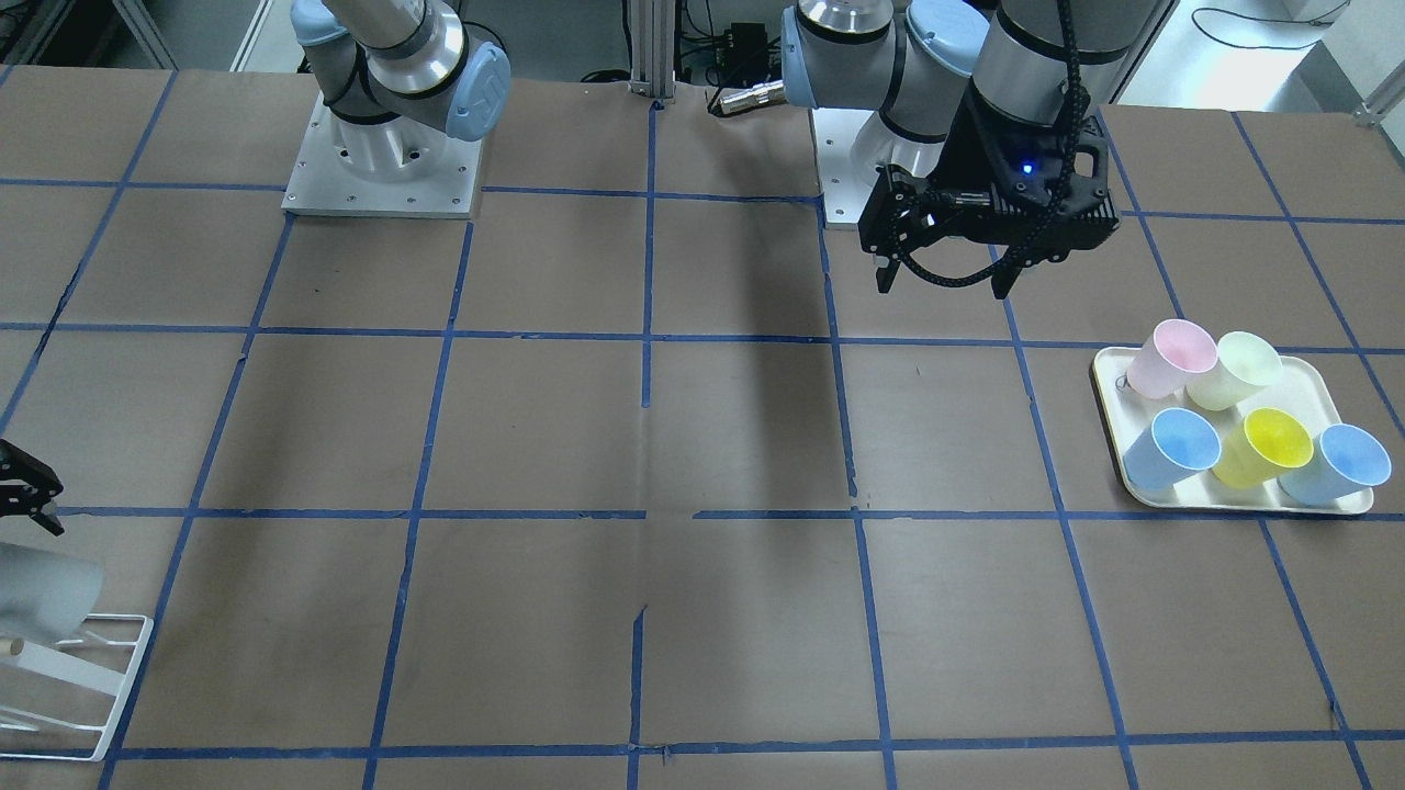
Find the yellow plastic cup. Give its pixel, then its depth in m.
(1268, 443), 0.884 m
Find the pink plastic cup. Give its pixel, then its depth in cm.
(1176, 350), 94.3 cm
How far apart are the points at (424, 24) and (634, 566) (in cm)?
61.1
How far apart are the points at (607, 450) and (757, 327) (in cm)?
25.6
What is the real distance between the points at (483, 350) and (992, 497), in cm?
63.4
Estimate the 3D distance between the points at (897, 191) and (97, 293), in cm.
100.1
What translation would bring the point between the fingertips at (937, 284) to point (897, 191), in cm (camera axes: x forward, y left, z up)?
-9.2, 5.5, 4.8
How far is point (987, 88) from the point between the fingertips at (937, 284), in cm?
18.1
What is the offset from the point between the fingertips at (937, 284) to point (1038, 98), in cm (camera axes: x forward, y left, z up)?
-17.5, -0.3, 7.7
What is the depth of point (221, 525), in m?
0.827
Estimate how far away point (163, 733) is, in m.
0.718
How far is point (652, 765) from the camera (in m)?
0.726
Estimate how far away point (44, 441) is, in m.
0.863
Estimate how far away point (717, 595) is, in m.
0.812
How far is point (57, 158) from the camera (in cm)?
107.1
